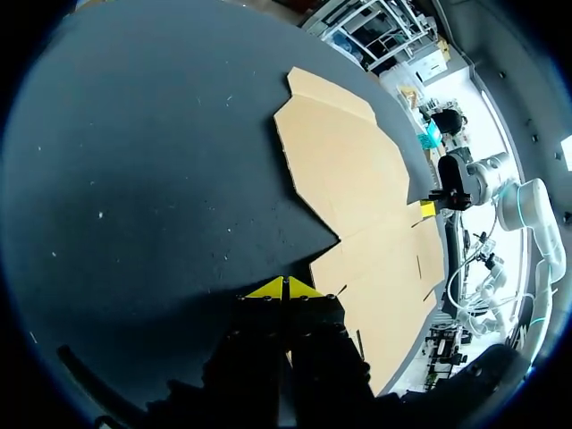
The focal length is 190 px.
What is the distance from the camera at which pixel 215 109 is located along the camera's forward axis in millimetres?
108

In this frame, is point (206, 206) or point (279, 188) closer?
point (206, 206)

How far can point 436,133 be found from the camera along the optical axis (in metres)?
1.139

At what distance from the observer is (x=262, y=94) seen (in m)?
0.135

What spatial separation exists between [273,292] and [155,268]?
5.8 cm

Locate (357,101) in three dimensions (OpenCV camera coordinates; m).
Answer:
(0.104, -0.163, 0.235)

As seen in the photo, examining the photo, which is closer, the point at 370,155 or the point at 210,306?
the point at 210,306

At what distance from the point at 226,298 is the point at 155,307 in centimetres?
3.8

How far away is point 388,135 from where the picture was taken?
293 mm

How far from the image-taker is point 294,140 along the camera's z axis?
0.449 ft

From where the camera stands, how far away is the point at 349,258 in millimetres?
144

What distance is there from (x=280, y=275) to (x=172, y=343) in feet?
0.241

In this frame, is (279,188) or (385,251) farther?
(385,251)

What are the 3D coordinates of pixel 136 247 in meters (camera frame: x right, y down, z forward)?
(-0.071, 0.017, 0.066)

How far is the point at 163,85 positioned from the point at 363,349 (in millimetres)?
272

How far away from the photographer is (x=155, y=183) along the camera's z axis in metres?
0.078

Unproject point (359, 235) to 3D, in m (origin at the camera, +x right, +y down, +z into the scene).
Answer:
(0.065, 0.023, 0.159)

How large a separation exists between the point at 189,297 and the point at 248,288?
1.29 inches

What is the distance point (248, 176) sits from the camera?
0.111 metres

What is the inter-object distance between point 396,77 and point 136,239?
6.740 ft

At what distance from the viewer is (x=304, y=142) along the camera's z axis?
0.469 feet

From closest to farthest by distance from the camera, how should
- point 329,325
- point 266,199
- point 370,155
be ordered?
point 329,325, point 266,199, point 370,155

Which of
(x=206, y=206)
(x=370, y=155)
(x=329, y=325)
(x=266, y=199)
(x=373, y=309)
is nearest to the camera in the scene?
(x=329, y=325)
